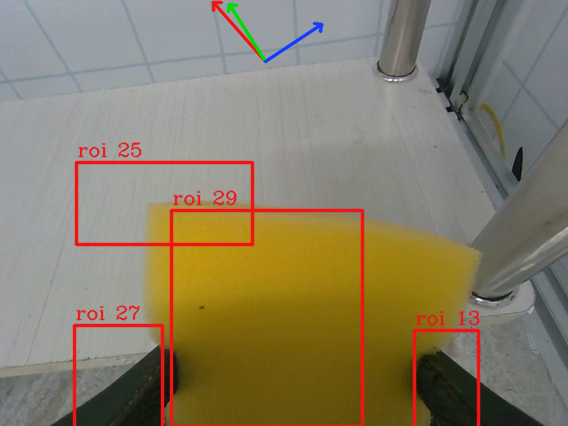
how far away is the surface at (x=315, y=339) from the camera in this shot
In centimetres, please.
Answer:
8.2 centimeters
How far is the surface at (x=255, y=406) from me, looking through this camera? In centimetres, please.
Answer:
8.4 centimeters
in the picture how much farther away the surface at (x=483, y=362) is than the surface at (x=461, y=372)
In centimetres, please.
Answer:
12.8 centimeters
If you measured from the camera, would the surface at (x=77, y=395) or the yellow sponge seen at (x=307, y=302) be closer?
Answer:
the yellow sponge seen at (x=307, y=302)
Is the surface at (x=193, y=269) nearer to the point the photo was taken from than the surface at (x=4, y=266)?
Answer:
yep
